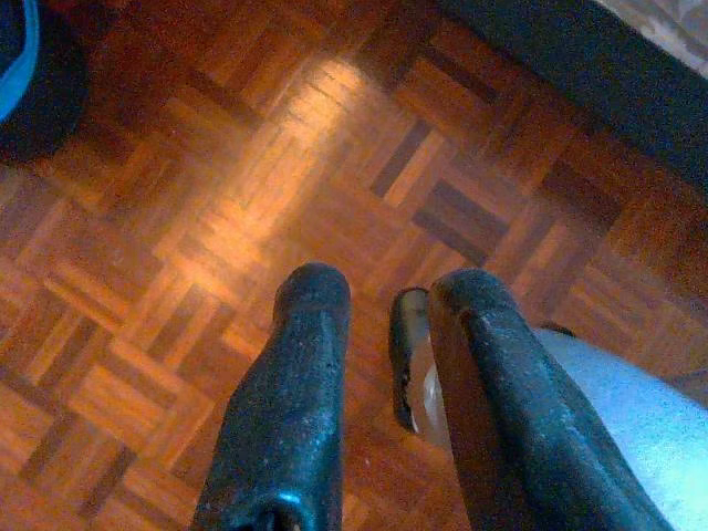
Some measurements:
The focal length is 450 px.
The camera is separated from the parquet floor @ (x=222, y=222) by 61cm.
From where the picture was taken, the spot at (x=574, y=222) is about 63cm away.
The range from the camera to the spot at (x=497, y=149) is 62cm.
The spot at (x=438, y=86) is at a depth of 62cm.
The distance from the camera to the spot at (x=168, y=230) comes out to 61cm.
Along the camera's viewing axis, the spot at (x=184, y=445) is 62cm out.
